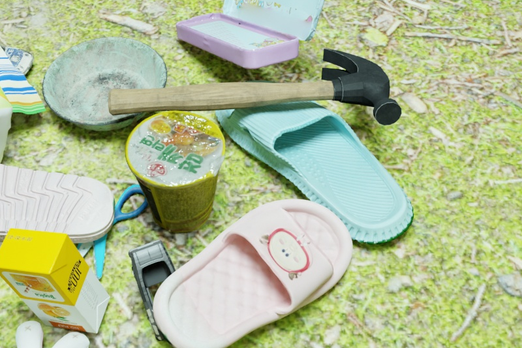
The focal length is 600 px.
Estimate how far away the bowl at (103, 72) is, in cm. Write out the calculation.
Opposite edges: (42, 83), (166, 83)
Physical span ≈ 15.8 cm
Apparent span = 166 − 42 = 124 px
Distance from the camera = focal length × physical span / apparent span = 600 × 15.8 / 124 = 76.5 cm
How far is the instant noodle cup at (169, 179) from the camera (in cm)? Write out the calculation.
Opposite edges: (174, 110), (175, 233)
Physical span ≈ 12.7 cm
Apparent span = √((175 − 174)² + (233 − 110)²) = 123 px
Distance from the camera = focal length × physical span / apparent span = 600 × 12.7 / 123 = 62.0 cm
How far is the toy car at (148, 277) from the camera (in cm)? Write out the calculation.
Opposite edges: (136, 248), (166, 340)
Physical span ≈ 9.3 cm
Apparent span = √((166 − 136)² + (340 − 248)²) = 97 px
Distance from the camera = focal length × physical span / apparent span = 600 × 9.3 / 97 = 57.5 cm
